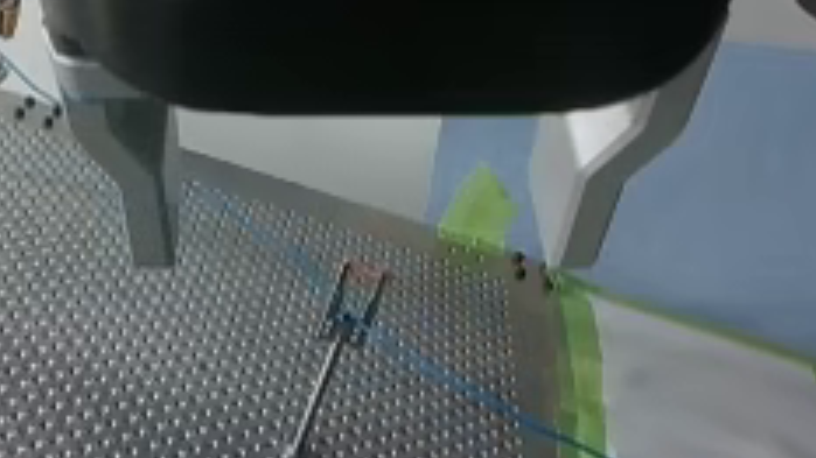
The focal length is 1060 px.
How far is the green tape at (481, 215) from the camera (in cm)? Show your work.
Actual size ~ 7.6 cm
Edges: (468, 243), (493, 174)
Size in pixels = sqrt((493 - 468)**2 + (243 - 174)**2) = 73 px
Depth = focal length * actual size / size in pixels = 1060 * 7.6 / 73 = 110.4 cm
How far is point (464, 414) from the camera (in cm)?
85.0
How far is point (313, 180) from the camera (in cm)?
160.8
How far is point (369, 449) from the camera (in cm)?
78.0
